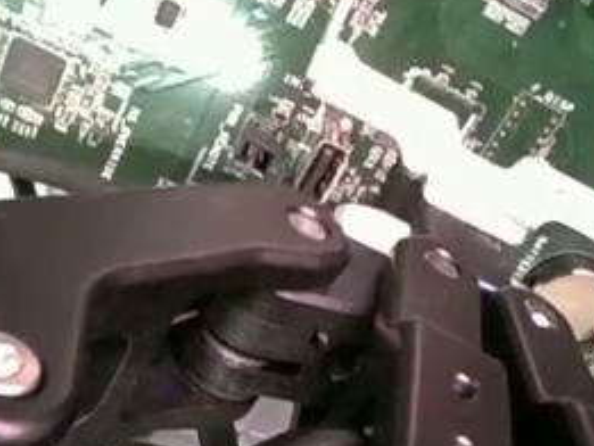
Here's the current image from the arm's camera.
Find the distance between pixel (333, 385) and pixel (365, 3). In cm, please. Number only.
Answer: 8.6
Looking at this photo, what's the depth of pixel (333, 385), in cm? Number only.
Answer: 11.4
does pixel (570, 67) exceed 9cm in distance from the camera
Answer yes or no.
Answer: yes
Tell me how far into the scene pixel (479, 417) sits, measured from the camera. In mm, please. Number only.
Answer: 88
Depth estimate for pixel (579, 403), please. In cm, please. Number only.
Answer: 9.9
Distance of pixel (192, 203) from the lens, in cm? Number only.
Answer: 10.7
